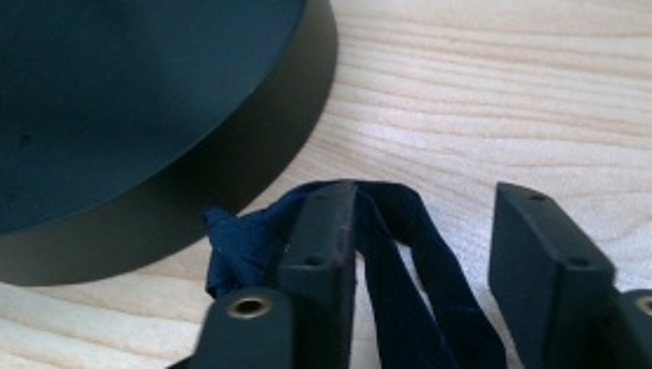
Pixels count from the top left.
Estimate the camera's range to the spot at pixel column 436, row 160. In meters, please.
0.139 m from the camera.
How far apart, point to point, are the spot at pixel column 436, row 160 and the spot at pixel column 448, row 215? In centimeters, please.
1.7 cm or so.
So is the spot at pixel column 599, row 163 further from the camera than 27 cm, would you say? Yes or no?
No
